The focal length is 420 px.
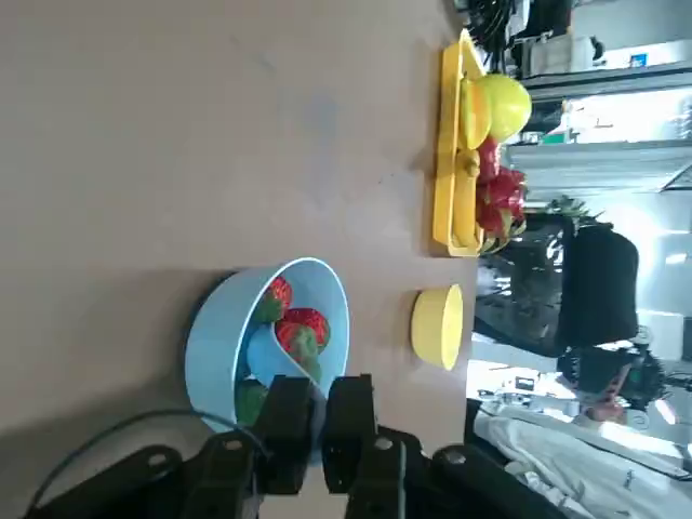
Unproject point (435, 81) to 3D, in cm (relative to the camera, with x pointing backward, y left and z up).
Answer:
(-59.2, -12.2, 25.9)

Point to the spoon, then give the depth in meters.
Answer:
[270,351], 0.221 meters

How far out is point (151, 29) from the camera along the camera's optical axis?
0.649 ft

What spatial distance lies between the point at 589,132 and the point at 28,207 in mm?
6770

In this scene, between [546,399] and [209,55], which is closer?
[209,55]

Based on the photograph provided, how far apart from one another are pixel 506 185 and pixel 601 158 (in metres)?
6.050

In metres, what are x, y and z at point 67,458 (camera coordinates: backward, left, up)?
(-0.177, 0.120, -0.083)

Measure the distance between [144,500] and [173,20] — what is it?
215mm

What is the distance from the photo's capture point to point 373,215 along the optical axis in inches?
17.22

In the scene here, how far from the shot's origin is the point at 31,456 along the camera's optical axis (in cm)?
16.5

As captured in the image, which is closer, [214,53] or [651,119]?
[214,53]

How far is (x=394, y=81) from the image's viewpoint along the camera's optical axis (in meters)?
0.462

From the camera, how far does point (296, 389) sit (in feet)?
0.435

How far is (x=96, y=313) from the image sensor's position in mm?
184

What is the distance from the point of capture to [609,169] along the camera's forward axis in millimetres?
5749

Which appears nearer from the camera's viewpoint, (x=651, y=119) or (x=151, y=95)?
(x=151, y=95)

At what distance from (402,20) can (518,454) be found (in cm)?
130.1

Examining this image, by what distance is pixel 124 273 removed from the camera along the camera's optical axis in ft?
0.637
